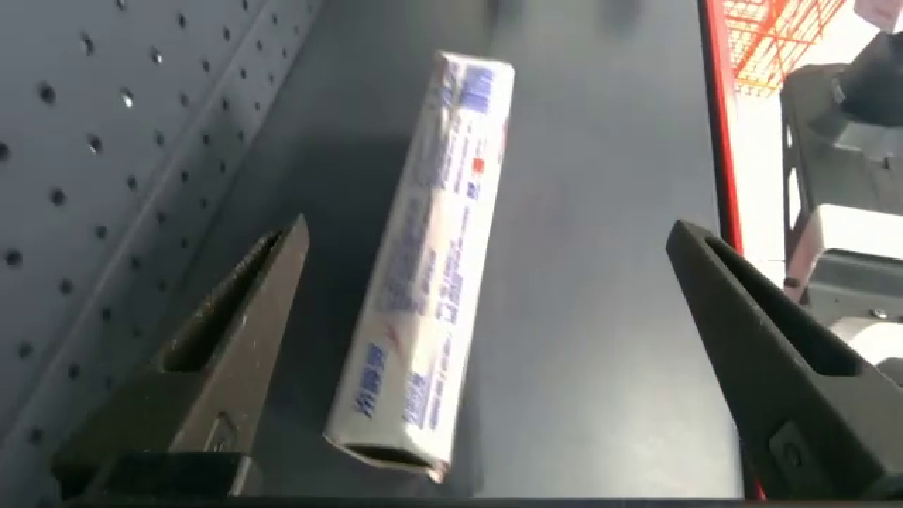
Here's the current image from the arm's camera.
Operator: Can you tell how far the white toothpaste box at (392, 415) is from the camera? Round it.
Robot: 15 centimetres
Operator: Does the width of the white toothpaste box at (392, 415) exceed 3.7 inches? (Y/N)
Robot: N
